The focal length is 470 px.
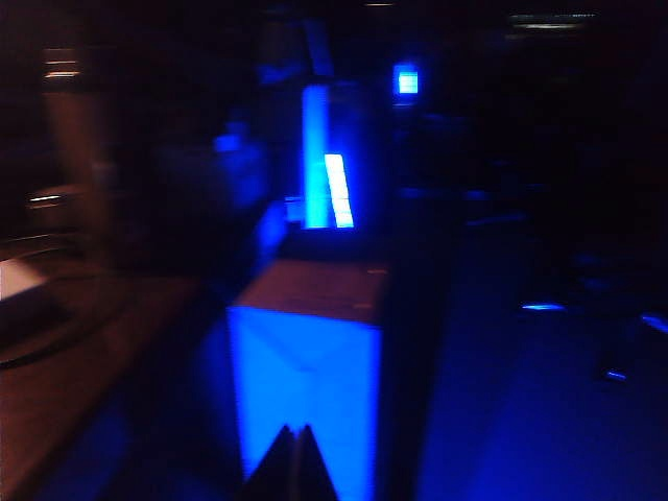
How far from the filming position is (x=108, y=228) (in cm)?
48.9

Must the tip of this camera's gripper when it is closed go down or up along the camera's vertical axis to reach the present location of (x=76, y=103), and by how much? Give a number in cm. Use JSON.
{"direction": "up", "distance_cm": 17.7}

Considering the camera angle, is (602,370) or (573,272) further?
(573,272)

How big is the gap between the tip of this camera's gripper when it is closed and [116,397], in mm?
298

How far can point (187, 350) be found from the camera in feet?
1.435

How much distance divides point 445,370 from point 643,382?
0.568 meters

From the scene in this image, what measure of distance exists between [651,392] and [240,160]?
1.357 m

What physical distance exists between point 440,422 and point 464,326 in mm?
494

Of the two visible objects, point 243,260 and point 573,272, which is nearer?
point 243,260

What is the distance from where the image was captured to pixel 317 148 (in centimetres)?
73.5

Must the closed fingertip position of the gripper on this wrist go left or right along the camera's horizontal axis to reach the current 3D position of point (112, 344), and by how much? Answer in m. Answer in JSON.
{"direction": "left", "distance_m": 0.175}

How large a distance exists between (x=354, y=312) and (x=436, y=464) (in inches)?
39.77

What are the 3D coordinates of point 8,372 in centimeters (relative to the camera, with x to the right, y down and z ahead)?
(-24.6, 9.1, 35.3)

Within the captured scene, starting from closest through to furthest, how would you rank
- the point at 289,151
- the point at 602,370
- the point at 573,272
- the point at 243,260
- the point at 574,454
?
the point at 243,260, the point at 289,151, the point at 574,454, the point at 602,370, the point at 573,272

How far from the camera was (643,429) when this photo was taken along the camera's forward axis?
124.1cm

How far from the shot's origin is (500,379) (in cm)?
148.5

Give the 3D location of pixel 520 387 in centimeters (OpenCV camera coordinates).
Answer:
(54.5, 41.9, 144.0)

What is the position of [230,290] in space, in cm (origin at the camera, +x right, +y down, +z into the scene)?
(-12.2, 4.6, 52.8)

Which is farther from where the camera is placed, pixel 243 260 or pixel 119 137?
pixel 243 260

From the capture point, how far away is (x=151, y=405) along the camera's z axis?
38.3 cm

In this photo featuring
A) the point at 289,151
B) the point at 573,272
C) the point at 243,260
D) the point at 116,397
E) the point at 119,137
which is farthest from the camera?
the point at 573,272

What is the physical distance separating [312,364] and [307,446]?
11.59 inches

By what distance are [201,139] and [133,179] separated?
0.402 ft

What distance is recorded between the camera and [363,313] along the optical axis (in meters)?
0.362

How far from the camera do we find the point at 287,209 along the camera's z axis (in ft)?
2.526

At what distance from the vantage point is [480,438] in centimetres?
128.0

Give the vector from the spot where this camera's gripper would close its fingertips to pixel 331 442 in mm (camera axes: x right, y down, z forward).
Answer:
(2, 126, 308)
